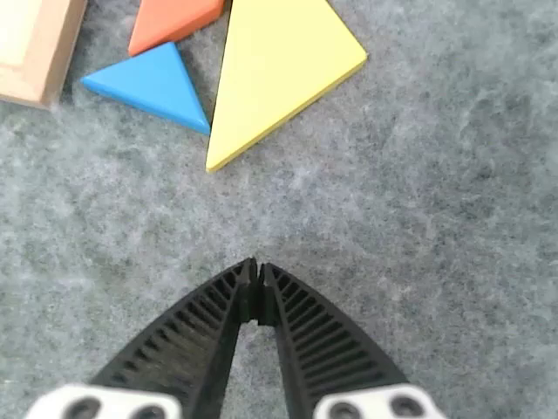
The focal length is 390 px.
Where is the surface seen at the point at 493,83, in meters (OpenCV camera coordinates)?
(0.078, -0.043, 0.142)

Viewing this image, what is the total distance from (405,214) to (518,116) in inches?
2.10

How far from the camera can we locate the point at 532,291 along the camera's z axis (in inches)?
5.32

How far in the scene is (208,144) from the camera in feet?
0.46

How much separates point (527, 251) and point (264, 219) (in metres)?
0.09

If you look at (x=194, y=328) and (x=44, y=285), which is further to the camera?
(x=44, y=285)

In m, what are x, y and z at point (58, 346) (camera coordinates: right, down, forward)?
(-0.073, 0.048, 0.134)

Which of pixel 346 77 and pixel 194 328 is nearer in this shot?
pixel 194 328

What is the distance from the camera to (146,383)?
0.08 metres

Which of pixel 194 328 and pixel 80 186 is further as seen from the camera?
pixel 80 186

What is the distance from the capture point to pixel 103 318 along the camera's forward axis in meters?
0.14

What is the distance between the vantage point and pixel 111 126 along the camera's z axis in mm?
141

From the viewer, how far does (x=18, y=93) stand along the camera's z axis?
0.433 ft

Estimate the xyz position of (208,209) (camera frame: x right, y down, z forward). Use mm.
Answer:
(-23, 1, 138)

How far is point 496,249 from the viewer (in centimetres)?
13.7

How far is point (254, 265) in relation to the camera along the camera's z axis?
0.13 meters

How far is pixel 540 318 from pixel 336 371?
9.2 centimetres

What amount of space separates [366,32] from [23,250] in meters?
0.14

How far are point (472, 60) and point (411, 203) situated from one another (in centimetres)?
5.7

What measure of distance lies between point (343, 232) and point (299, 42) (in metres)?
0.07

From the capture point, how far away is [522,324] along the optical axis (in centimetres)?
13.4
